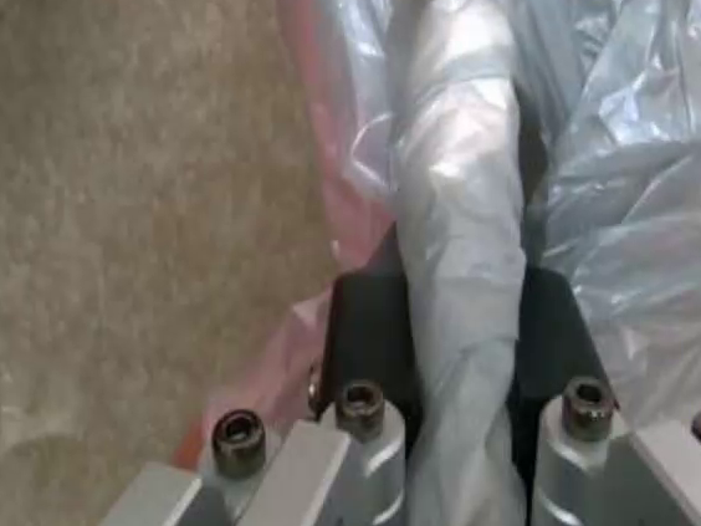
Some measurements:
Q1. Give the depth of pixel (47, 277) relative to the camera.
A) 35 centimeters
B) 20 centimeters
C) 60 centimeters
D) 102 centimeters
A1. A) 35 centimeters

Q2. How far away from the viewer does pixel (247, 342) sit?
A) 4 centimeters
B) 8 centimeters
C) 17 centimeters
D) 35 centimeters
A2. D) 35 centimeters

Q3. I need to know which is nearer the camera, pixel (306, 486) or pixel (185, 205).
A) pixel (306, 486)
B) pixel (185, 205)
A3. A) pixel (306, 486)

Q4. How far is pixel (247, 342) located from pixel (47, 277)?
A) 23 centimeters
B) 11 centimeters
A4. B) 11 centimeters

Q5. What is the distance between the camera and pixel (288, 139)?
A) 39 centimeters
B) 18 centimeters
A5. A) 39 centimeters

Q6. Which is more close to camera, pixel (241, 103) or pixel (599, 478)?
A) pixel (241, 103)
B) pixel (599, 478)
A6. B) pixel (599, 478)

